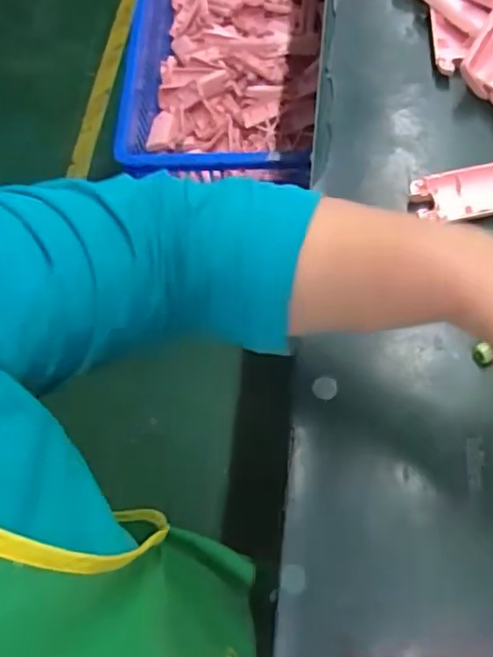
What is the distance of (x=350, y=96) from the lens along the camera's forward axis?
0.54 metres

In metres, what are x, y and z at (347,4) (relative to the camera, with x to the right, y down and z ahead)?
(0.104, -0.330, 0.584)

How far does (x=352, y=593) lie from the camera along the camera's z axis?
0.38 meters

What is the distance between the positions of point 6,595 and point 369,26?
56.7 centimetres

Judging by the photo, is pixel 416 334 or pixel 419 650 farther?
pixel 416 334

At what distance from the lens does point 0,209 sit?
29.9 cm

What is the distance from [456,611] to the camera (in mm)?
362

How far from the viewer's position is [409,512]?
398 millimetres

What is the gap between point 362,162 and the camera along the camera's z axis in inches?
20.13

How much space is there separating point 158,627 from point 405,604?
16.6cm

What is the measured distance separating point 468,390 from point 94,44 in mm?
1781

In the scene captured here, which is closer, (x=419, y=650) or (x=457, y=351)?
(x=419, y=650)

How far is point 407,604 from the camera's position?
372mm

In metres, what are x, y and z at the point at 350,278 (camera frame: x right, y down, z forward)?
(0.058, -0.028, 0.318)

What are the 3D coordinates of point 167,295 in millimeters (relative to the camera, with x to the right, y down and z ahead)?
(-43, -20, 356)

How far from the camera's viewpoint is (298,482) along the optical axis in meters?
0.40

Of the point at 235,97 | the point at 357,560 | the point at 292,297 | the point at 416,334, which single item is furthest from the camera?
the point at 235,97

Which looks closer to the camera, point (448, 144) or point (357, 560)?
point (357, 560)

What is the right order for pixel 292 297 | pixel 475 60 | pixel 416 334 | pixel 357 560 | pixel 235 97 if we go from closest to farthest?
pixel 292 297
pixel 357 560
pixel 416 334
pixel 475 60
pixel 235 97

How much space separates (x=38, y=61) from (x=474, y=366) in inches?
73.45

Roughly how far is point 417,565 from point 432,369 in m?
0.13

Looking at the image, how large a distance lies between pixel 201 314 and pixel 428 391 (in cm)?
17.5

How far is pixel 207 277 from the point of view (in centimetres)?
34.7
